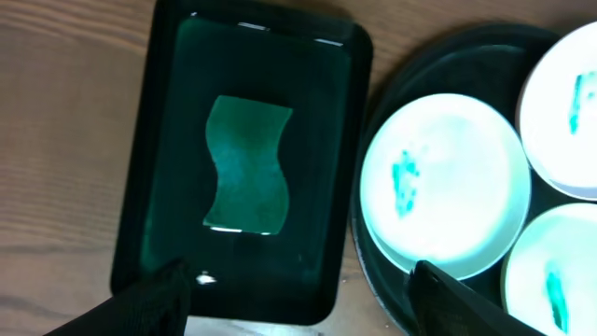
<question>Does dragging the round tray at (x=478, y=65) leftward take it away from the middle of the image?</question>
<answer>no</answer>
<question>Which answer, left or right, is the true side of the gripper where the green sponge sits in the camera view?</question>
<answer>left</answer>
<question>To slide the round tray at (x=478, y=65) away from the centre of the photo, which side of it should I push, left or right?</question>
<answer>left</answer>
